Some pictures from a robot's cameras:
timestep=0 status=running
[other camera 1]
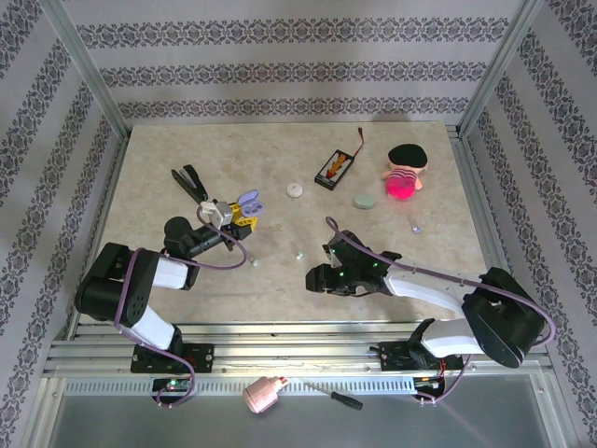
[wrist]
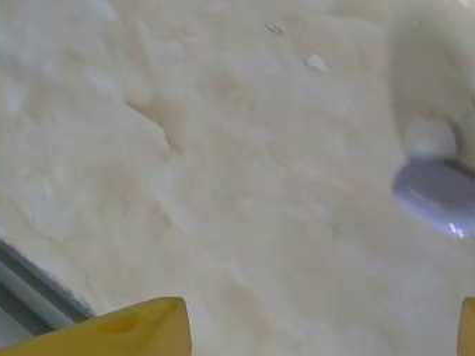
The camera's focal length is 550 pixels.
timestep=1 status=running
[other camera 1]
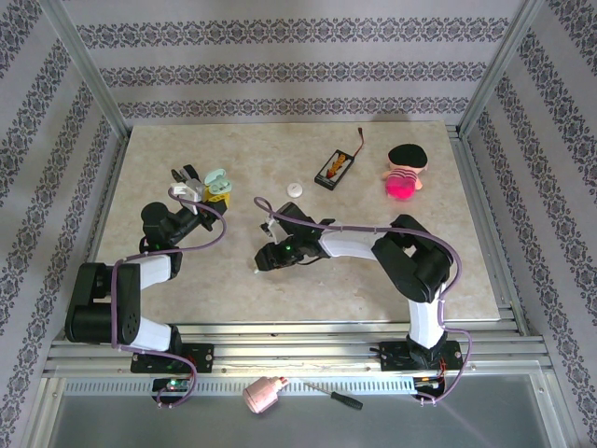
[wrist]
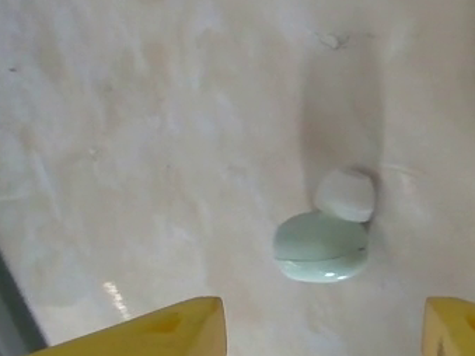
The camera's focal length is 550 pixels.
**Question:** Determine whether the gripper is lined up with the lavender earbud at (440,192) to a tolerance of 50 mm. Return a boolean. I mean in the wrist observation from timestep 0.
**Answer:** True

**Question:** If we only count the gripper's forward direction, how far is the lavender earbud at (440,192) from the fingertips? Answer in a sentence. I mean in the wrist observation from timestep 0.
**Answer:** The gripper's remaining advance to be level with the lavender earbud at (440,192) is 35 mm.

